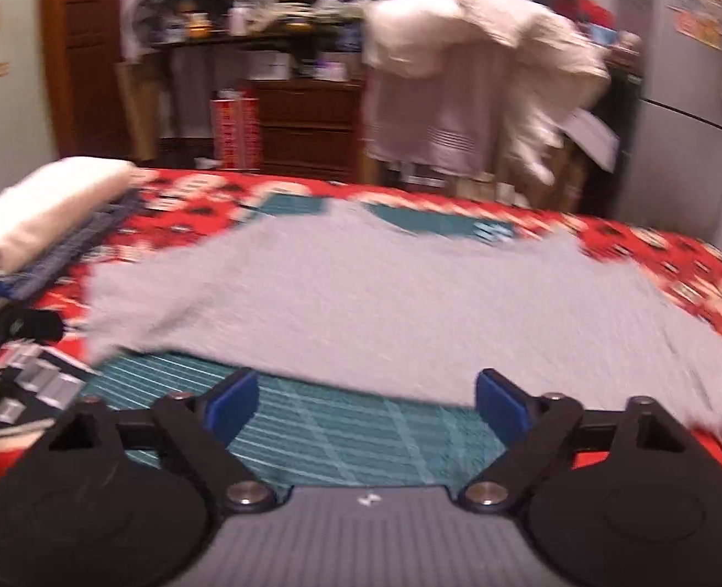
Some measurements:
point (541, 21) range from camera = 62.9 centimeters
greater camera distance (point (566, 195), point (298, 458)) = Point (566, 195)
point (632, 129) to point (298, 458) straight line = 157.5 centimeters
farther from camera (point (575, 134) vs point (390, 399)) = Point (575, 134)
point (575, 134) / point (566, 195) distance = 28.3 centimeters
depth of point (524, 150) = 84.3 centimeters
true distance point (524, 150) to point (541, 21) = 30.7 centimeters
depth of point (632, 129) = 117.0 centimeters
